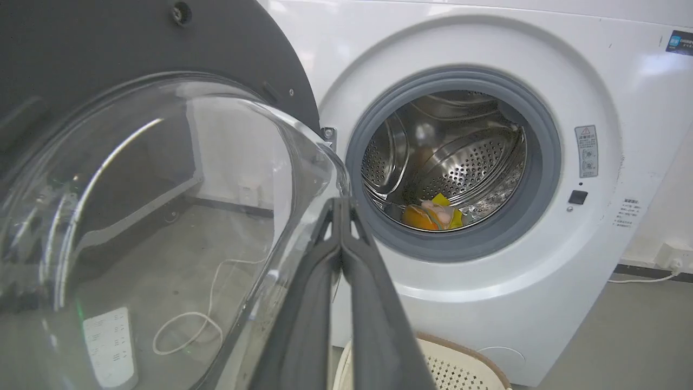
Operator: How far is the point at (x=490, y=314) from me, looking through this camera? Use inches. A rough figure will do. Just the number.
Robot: 20
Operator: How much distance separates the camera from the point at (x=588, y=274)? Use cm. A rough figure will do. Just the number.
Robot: 44
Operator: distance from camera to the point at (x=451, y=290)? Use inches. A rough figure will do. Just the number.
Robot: 21
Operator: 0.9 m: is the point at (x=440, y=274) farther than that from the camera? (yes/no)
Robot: No.
